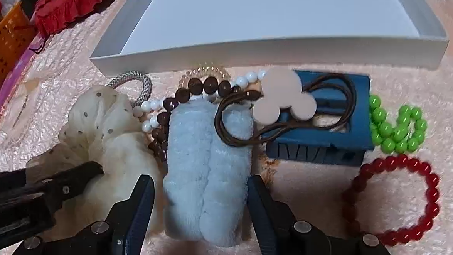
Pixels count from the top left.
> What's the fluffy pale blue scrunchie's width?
1.7 in.
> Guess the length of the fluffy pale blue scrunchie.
2.9 in.
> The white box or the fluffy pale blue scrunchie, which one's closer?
The fluffy pale blue scrunchie.
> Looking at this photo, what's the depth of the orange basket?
17.4 in.
